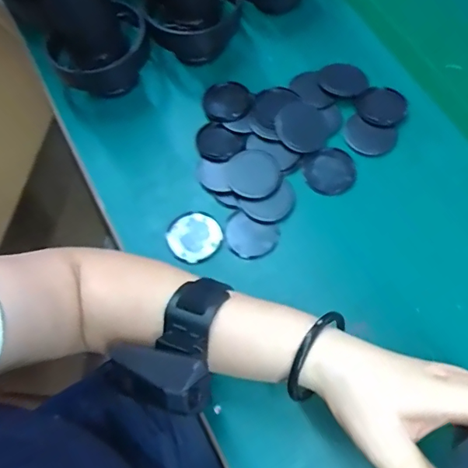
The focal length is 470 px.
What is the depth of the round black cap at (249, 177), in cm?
44.4
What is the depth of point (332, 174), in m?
0.451
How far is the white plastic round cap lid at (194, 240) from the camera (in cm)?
43.4
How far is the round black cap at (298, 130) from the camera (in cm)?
46.4
